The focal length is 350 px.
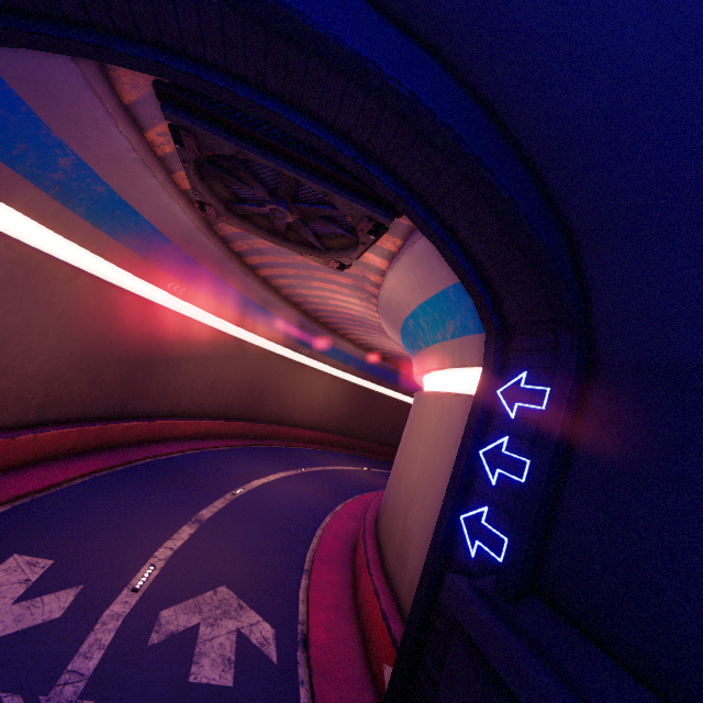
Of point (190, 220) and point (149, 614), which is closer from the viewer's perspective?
point (149, 614)

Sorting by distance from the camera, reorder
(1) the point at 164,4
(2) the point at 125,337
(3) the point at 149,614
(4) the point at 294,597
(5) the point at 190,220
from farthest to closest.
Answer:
1. (2) the point at 125,337
2. (5) the point at 190,220
3. (4) the point at 294,597
4. (3) the point at 149,614
5. (1) the point at 164,4

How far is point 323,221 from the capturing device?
1067 centimetres

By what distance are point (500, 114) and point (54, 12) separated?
7.45m

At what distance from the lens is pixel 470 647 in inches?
229

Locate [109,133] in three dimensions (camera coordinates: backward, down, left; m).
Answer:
(-8.96, -5.56, 6.17)

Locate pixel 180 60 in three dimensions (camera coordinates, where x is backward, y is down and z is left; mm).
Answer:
(-6391, -5282, 3105)

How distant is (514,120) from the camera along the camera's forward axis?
5402mm

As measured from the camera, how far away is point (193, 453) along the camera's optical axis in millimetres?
21703

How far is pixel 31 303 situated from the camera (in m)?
12.0

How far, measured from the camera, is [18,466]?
42.5 feet

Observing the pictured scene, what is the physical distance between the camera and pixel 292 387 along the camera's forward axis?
34688 mm

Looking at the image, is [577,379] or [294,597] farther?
[294,597]

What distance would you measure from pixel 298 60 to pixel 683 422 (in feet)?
25.7

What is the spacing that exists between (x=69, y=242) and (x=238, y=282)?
9.04 m

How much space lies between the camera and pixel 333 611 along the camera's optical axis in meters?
10.9

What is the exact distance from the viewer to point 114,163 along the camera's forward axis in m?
10.1

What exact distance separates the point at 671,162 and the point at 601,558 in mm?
5219

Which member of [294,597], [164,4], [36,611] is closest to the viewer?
[164,4]

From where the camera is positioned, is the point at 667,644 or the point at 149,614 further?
the point at 149,614

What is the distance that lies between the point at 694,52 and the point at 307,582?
14.9 metres

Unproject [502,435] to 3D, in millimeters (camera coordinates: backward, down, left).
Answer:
(-7336, 1754, -3152)

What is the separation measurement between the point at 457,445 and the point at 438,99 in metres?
8.06
